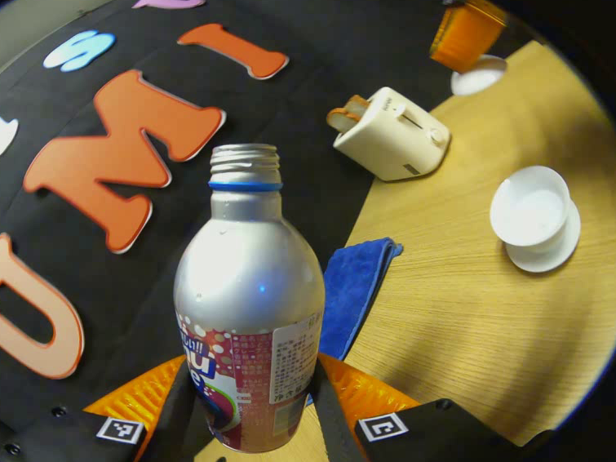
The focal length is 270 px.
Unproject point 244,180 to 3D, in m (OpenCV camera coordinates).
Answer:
(-0.021, -0.019, 0.083)

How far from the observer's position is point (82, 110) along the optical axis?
0.921ft

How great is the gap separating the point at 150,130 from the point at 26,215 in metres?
0.28

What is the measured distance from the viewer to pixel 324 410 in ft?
0.29

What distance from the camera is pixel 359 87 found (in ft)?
1.38

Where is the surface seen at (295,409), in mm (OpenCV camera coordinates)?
(0, 101, 103)

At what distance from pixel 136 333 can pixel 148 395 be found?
33.7 centimetres

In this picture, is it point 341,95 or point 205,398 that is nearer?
point 205,398

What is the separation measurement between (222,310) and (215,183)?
0.161 ft

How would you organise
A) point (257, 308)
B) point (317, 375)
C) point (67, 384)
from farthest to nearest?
point (67, 384), point (317, 375), point (257, 308)

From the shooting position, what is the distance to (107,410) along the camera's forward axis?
0.05 meters

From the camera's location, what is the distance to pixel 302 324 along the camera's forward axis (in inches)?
3.43

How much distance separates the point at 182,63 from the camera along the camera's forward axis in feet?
1.16

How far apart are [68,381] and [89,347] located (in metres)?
0.12

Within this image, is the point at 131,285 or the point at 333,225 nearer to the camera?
the point at 131,285

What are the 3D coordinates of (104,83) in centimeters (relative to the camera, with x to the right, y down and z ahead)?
(-34.8, -32.9, 29.7)

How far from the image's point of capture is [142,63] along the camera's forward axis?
0.33 m

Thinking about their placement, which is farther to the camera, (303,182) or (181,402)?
(303,182)

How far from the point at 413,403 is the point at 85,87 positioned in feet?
2.05

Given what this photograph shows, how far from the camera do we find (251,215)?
8.6cm

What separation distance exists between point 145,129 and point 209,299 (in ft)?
1.34

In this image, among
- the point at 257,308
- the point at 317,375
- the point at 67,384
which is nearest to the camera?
the point at 257,308

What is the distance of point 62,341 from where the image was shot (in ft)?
0.81
